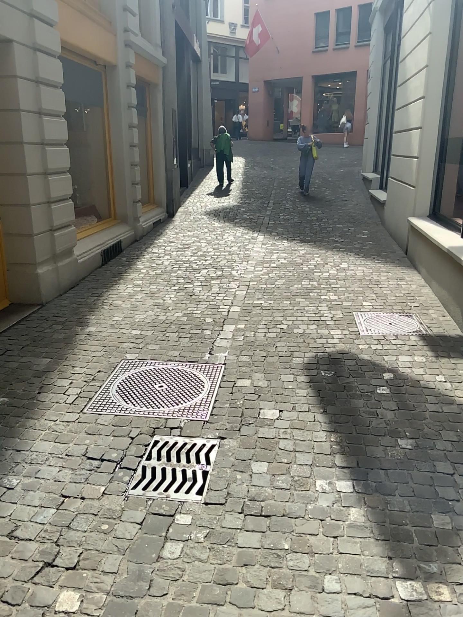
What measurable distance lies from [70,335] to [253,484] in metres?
2.45

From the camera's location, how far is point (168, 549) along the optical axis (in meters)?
2.12

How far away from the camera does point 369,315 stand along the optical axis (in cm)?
470

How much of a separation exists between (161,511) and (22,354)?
2.17 meters

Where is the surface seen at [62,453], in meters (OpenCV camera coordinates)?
(-0.91, 0.82, 2.77)

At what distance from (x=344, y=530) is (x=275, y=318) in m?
2.70

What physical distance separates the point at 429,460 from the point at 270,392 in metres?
1.12

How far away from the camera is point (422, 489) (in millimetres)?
2457

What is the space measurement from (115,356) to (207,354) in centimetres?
72

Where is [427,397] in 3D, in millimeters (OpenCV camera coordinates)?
(1269, 621, 3314)

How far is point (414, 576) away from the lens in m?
1.96

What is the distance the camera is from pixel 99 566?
2.02 metres

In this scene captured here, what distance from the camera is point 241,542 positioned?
2154 mm

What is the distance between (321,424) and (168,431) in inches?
35.4

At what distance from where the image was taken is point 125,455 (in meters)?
2.76

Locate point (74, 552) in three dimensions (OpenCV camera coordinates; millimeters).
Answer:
(-636, 1022, 2094)

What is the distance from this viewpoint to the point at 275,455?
9.07 feet

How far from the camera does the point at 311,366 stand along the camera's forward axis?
381 cm
